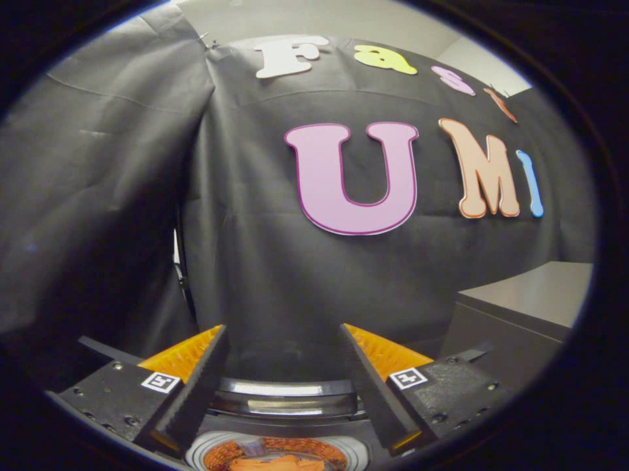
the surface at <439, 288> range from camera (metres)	0.446
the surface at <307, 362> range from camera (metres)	0.454
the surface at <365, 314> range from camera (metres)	0.455
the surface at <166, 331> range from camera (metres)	0.298
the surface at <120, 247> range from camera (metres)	0.214
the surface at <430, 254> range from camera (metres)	0.446
